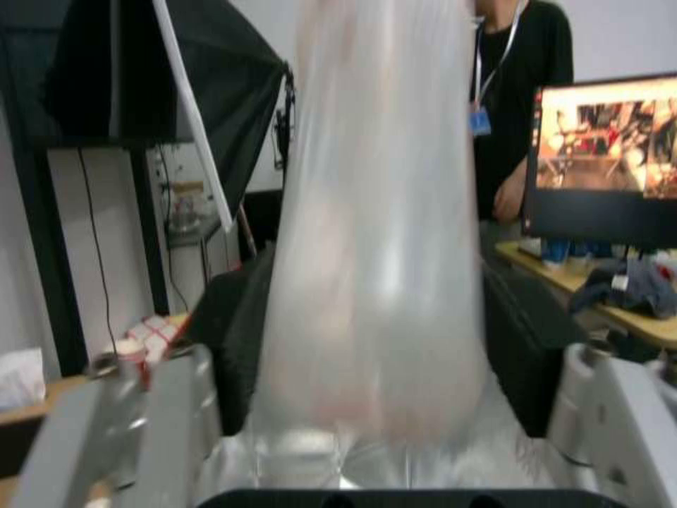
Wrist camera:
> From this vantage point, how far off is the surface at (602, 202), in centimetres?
Around 97.5 cm
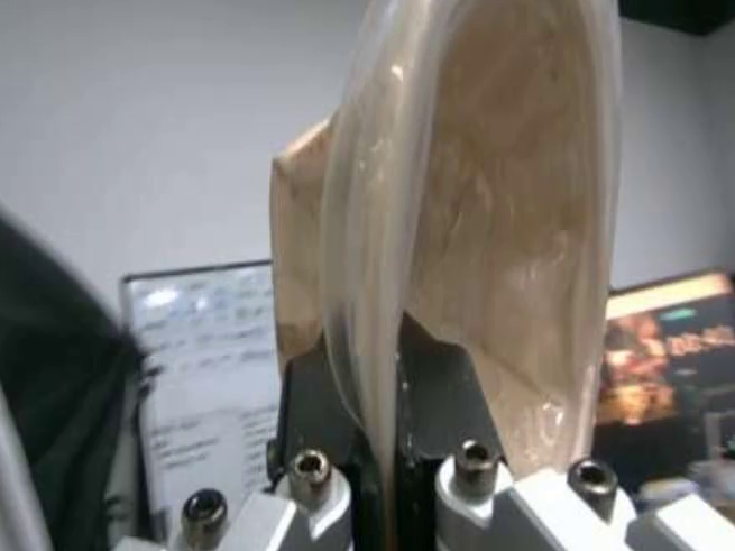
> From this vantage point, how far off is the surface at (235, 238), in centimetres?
Around 254.1 cm
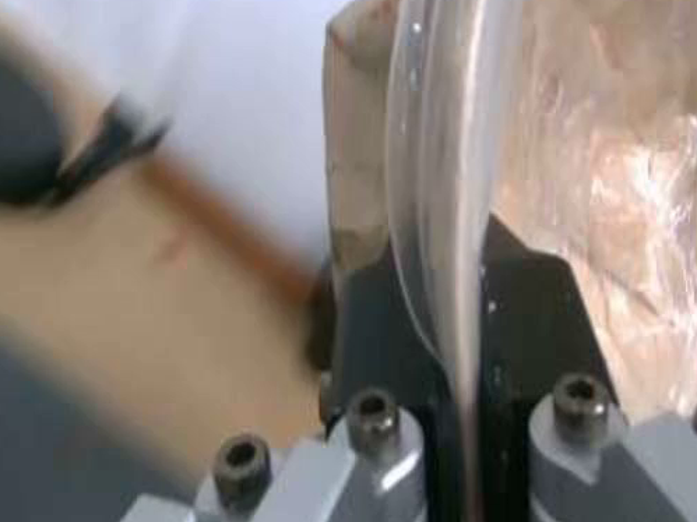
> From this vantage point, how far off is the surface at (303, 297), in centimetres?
Around 55.1 cm
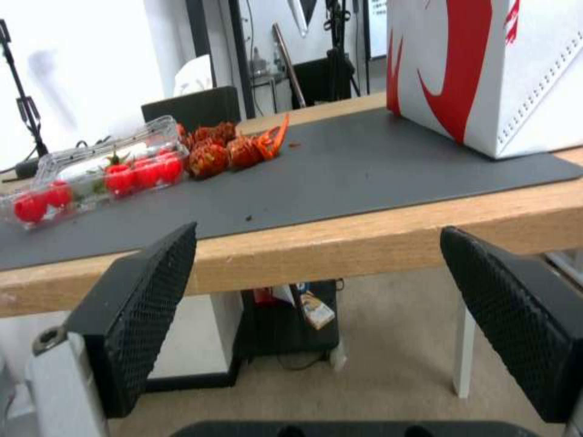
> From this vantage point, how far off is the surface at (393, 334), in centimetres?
Around 123.3 cm
